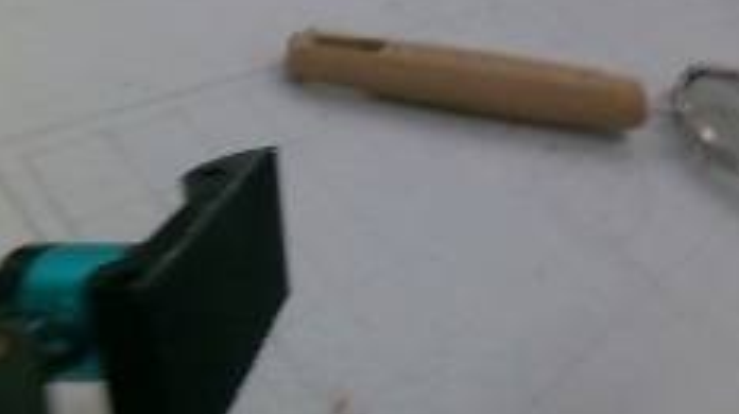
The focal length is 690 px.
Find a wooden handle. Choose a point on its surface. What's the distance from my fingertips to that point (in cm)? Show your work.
Where the fingertips would meet: at (527, 205), depth ≈ 11.4 cm
Wooden handle: at (437, 74), depth ≈ 22.0 cm
Forward = object depth - fingertip depth = 22.0 - 11.4 = 10.6 cm
Right of the fingertips ≈ -1.9 cm
Down from the fingertips ≈ -3.4 cm
Distance = √(forward² + right² + down²) = √(10.6² + (-1.9)² + (-3.4)²) = 11.3 cm
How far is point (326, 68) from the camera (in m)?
0.21
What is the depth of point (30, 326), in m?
0.07
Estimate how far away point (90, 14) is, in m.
0.21
